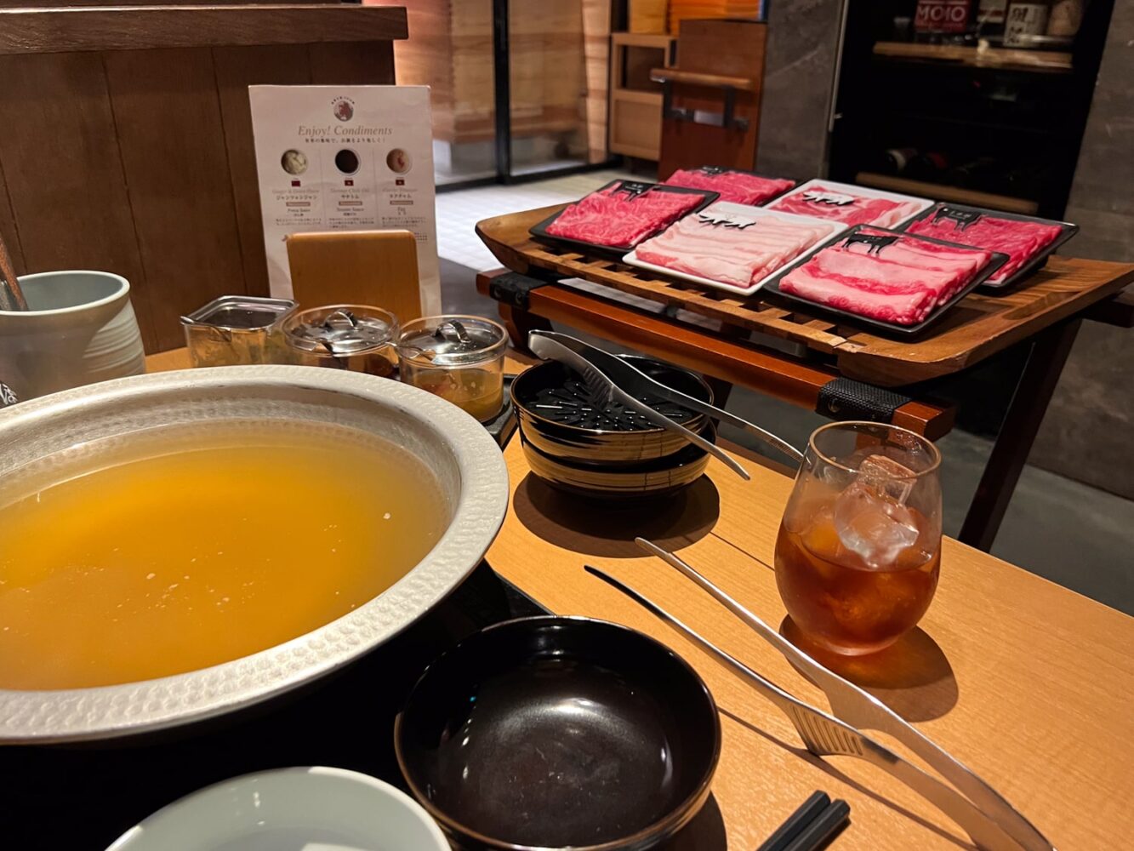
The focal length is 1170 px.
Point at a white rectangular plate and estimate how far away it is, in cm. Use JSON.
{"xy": [749, 214], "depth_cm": 111.9}
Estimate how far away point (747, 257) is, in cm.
102.7
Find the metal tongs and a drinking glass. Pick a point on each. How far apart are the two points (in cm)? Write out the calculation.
Metal tongs: at (639, 386), depth ~ 77.7 cm
Drinking glass: at (860, 536), depth ~ 61.2 cm
Offset across the image ~ 13.4 cm
Depth offset = 77.7 - 61.2 = 16.5 cm
Straight-line distance = sqrt(offset across the image**2 + depth offset**2) = sqrt(13.4**2 + 16.5**2) = 21.3 cm
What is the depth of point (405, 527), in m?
0.651
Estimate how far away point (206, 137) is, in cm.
100.5
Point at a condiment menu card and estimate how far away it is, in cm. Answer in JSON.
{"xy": [346, 168], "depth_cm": 90.8}
